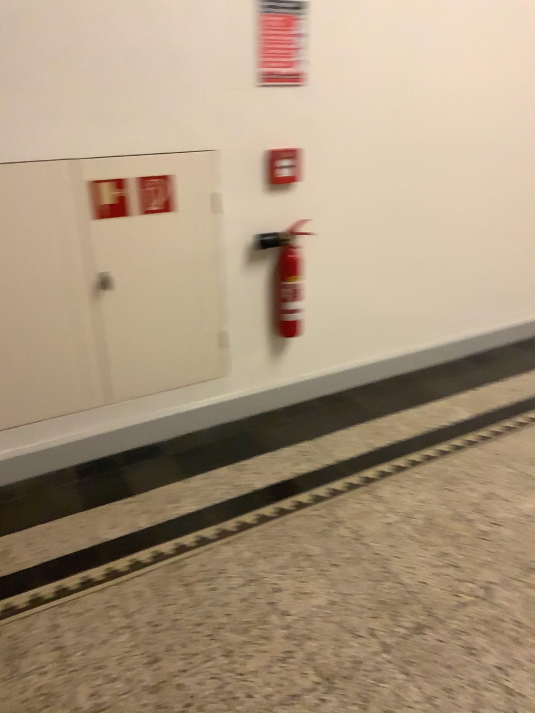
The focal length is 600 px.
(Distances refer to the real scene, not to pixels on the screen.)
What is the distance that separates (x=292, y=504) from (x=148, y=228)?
1.19 m

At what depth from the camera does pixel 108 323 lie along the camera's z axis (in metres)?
2.35

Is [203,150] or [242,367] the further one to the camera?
[242,367]

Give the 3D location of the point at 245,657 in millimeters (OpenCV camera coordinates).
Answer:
(-58, 849, 1637)

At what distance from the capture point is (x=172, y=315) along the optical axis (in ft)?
8.05

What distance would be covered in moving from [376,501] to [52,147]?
1.72 meters

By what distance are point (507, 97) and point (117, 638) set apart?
8.89 ft

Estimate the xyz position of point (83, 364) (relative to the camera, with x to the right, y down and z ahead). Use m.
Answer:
(-0.73, 0.06, 2.37)

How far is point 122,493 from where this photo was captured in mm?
2314

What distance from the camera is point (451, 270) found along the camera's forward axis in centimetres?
299

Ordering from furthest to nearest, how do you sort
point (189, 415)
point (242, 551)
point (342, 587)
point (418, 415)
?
point (418, 415) → point (189, 415) → point (242, 551) → point (342, 587)

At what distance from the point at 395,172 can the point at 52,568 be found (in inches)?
82.1

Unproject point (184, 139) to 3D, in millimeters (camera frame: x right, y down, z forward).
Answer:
(-306, -779, 2213)

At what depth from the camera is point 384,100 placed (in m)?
2.49

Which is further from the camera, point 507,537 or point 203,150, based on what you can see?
point 203,150

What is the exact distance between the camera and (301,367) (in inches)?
111

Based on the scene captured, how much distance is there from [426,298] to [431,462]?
2.94ft

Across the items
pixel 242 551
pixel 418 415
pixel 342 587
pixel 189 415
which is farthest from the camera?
pixel 418 415

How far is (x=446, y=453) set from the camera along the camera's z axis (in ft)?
8.30

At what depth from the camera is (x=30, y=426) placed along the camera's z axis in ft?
7.78

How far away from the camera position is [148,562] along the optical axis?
1.97m

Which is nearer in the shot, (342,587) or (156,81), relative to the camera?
(342,587)

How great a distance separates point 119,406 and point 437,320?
64.8 inches
